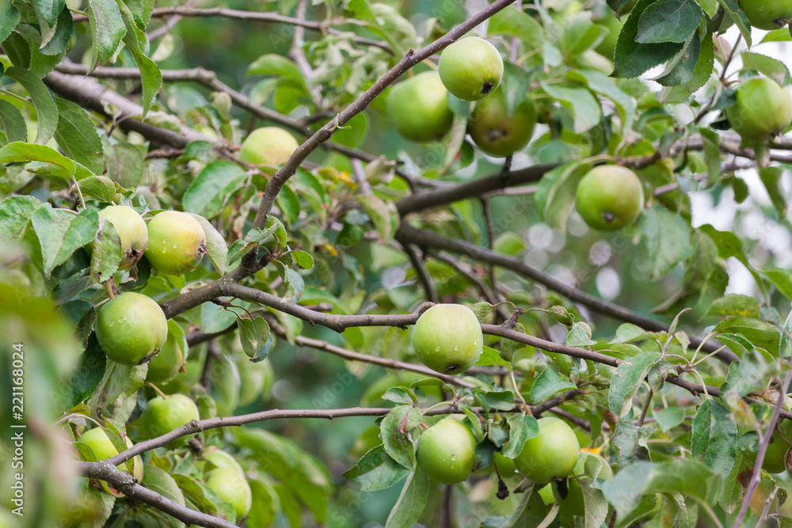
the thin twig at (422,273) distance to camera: 1.192 metres
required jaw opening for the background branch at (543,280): 0.012 metres
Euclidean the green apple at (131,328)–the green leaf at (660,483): 0.372 metres
